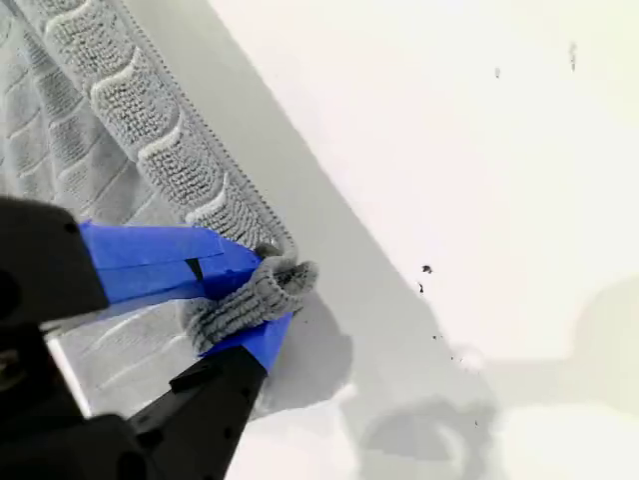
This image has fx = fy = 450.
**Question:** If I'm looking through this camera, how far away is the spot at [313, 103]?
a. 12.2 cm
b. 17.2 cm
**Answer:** b

